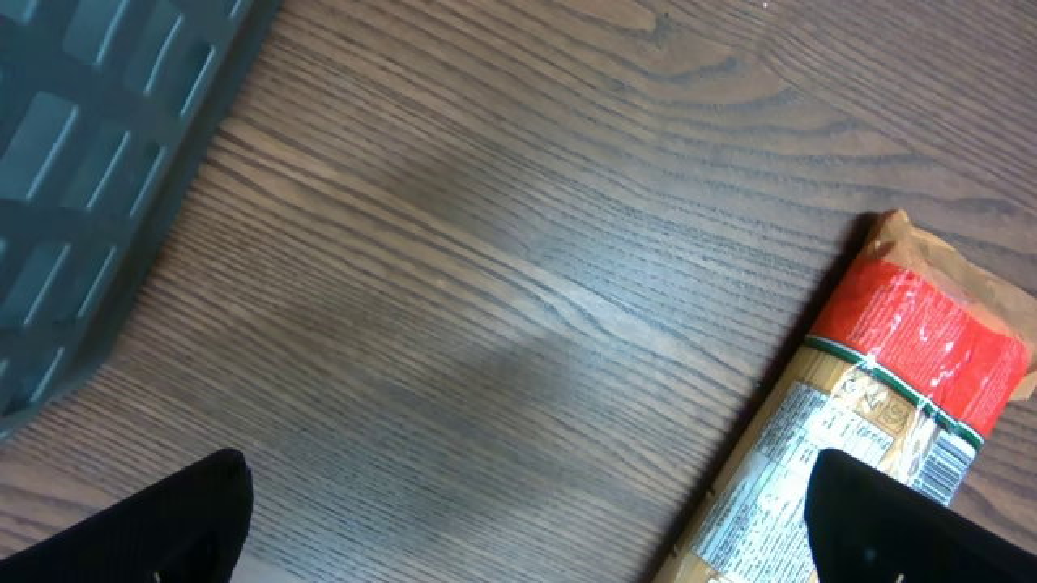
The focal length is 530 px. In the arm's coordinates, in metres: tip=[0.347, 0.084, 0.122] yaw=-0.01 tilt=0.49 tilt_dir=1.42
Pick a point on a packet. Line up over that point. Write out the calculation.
Packet: pixel (913, 363)
Going straight down, the gripper lands at: (495, 379)
Gap right in the picture ~ 0.162 m
Gap up in the picture ~ 0.011 m
Picture right, in the arm's axes = (cos(yaw), sin(yaw)) = (cos(-0.01), sin(-0.01)) = (1.000, -0.010)
Picture up, in the arm's axes = (-sin(yaw), cos(yaw)) = (0.010, 1.000)
Move = gap right * picture right + gap up * picture up = 0.162 * (1.000, -0.010) + 0.011 * (0.010, 1.000) = (0.162, 0.009) m
Goal = tip + move = (0.347, 0.084) + (0.162, 0.009) = (0.509, 0.093) m
Distance to move = sqrt(0.162**2 + 0.009**2) = 0.162 m
Lined up before the move (within 0.02 m)? 0.162 >= 0.02, so no
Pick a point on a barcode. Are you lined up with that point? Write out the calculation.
Barcode: pixel (951, 454)
Going straight down, the gripper lands at: (495, 379)
Gap right in the picture ~ 0.181 m
Gap up in the picture ~ -0.025 m
Picture right, in the arm's axes = (cos(yaw), sin(yaw)) = (cos(-0.01), sin(-0.01)) = (1.000, -0.010)
Picture up, in the arm's axes = (-sin(yaw), cos(yaw)) = (0.010, 1.000)
Move = gap right * picture right + gap up * picture up = 0.181 * (1.000, -0.010) + (-0.025) * (0.010, 1.000) = (0.181, -0.027) m
Goal = tip + move = (0.347, 0.084) + (0.181, -0.027) = (0.528, 0.057) m
Distance to move = sqrt(0.181**2 + (-0.027)**2) = 0.183 m
Lined up (within 0.02 m)? 0.183 >= 0.02, so no
